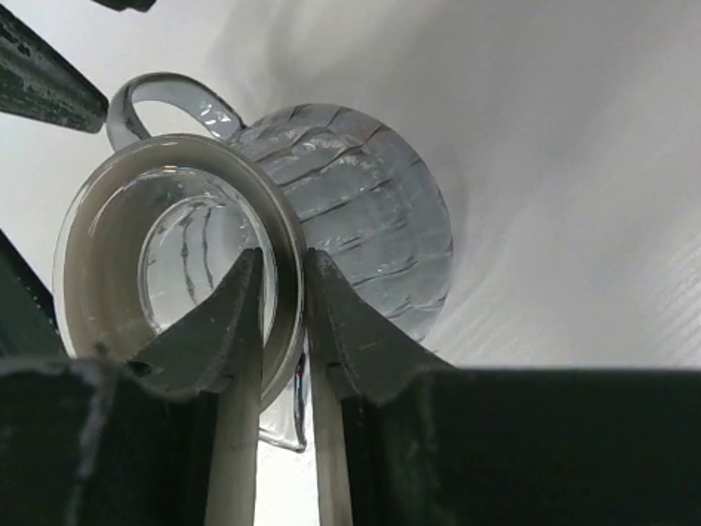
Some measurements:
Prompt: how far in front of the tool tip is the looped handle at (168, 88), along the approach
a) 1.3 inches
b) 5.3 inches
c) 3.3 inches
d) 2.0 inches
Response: c) 3.3 inches

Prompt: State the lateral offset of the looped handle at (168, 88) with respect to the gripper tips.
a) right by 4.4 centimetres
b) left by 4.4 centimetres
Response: b) left by 4.4 centimetres

